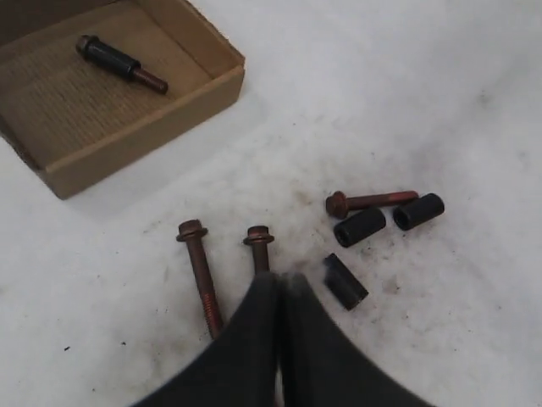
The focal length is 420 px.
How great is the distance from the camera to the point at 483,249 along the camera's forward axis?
0.291 m

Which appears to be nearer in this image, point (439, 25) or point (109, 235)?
point (109, 235)

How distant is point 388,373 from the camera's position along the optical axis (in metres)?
0.243

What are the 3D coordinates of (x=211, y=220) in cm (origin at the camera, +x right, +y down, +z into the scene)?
(-3.8, 2.2, 26.3)

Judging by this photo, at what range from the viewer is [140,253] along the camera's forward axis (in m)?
0.246

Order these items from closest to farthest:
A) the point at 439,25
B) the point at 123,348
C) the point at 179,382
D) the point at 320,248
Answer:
1. the point at 179,382
2. the point at 123,348
3. the point at 320,248
4. the point at 439,25

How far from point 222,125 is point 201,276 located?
0.360 ft

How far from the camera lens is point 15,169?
0.254 metres

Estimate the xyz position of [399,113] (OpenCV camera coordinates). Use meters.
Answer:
(0.100, -0.057, 0.329)

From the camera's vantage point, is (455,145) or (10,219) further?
(455,145)

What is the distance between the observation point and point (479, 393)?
0.249m

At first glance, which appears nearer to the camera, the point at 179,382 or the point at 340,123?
the point at 179,382

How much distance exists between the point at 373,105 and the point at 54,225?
0.781ft

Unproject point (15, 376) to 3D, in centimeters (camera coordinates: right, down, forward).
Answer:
(-12.7, 9.5, 20.8)

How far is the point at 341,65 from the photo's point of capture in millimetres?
340

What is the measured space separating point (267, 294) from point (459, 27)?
37.3cm

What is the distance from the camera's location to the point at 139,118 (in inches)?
11.04

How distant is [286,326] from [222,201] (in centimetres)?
18.0

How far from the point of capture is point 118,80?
0.960ft

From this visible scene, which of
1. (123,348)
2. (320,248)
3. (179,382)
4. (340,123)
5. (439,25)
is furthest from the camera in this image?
(439,25)

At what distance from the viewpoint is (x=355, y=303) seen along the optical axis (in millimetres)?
245

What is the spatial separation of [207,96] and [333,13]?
164 mm

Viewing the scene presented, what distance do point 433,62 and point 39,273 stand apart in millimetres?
332
